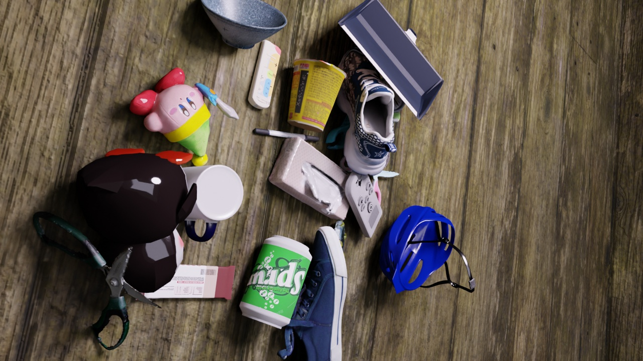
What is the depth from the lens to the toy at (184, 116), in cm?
68.5
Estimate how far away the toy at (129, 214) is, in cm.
59.2
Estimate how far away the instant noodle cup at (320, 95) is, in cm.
84.1
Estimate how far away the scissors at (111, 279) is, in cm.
57.5
